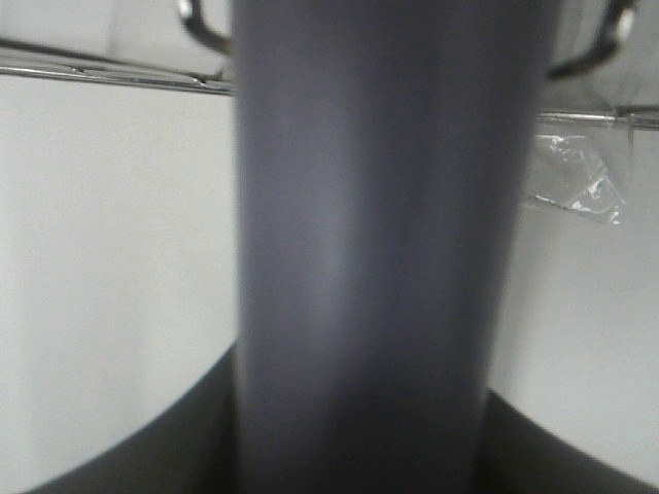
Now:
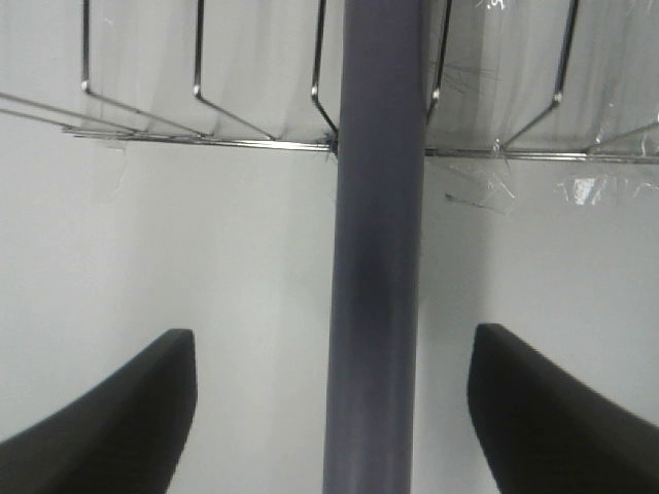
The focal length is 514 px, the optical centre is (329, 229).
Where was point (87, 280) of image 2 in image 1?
out of view
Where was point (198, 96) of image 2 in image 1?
out of view
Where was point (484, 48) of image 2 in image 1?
out of view
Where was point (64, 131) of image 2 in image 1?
out of view
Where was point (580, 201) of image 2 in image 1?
out of view
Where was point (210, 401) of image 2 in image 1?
hidden
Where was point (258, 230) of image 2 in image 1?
[195, 227]
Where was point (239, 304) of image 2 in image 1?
[171, 333]
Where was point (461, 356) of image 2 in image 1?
hidden
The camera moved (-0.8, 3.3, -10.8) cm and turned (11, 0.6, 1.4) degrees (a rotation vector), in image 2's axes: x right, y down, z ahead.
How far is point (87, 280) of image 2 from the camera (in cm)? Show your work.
Same point in image 1: out of view, so can't triangulate
Estimated depth ~ 29.6 cm
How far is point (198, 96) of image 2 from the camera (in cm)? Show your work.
Same point in image 1: out of view, so can't triangulate
Estimated depth ~ 26.9 cm
